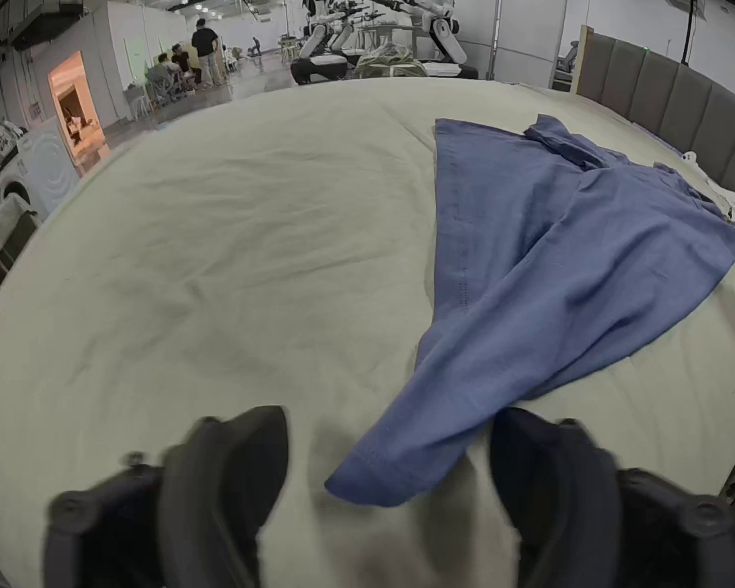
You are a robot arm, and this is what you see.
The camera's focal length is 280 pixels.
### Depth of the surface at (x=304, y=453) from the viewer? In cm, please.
12.4 cm.

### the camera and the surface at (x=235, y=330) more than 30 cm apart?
No.

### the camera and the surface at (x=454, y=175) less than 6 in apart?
No.

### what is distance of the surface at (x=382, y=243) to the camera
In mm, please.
210 mm.

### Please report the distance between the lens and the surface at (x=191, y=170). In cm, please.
34.4 cm.

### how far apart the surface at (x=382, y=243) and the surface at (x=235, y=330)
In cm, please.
12.0 cm.

